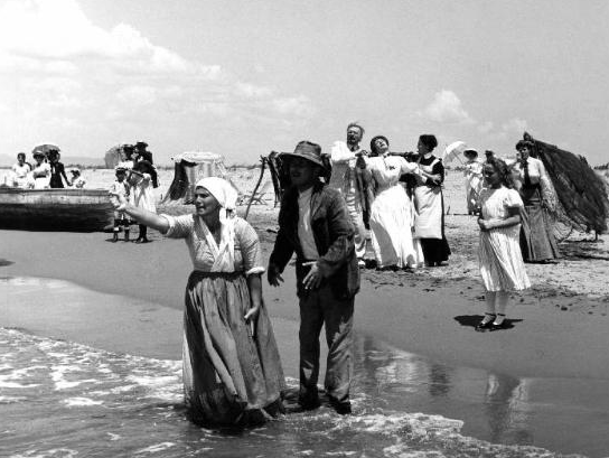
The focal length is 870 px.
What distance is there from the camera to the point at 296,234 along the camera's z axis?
5789mm

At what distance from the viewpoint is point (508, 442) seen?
4981 mm

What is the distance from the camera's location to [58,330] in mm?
8728

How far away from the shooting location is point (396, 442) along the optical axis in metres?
5.09

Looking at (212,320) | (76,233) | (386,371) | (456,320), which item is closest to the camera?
(212,320)

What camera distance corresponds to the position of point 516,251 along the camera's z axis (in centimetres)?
786

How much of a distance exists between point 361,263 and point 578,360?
5.00m

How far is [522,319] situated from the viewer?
828 centimetres

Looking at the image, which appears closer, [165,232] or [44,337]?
[165,232]

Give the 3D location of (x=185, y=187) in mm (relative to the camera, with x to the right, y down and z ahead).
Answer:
(-3805, -1322, 27616)

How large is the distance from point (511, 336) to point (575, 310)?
1228mm

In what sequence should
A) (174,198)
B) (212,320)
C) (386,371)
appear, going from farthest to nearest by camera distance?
(174,198)
(386,371)
(212,320)

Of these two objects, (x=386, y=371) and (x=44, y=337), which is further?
(x=44, y=337)

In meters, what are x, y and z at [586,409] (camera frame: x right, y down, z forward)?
(1.82, 1.17, 5.59)

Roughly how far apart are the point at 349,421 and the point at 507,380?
4.88ft

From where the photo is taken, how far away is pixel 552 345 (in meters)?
7.34

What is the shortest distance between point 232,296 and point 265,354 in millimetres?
456

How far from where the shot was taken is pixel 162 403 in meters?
6.14

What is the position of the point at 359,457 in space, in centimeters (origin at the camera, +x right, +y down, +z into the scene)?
(31, 129, 488)

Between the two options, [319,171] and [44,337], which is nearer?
[319,171]

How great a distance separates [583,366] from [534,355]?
0.46 metres

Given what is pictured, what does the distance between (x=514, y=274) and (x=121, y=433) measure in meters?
3.88

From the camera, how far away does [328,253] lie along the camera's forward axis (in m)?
5.54
